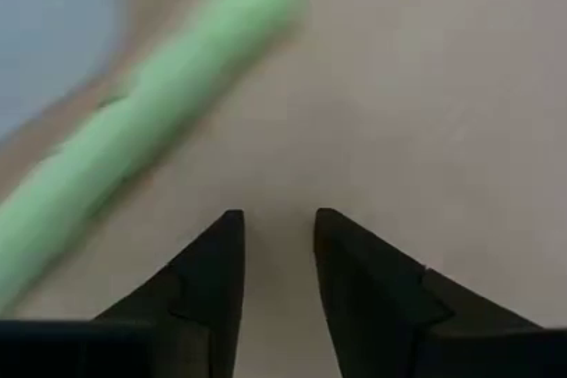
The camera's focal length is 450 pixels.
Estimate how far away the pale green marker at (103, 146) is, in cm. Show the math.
Actual size ≈ 1.8 cm
Endpoints: (83, 126), (132, 175)
Size in pixels = √((132 − 83)² + (175 − 126)²) = 69 px
Distance = focal length × actual size ÷ size in pixels = 450 × 1.8 ÷ 69 = 11.7 cm
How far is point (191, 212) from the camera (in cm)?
11.5
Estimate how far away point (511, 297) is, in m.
0.111
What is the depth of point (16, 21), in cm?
12.0
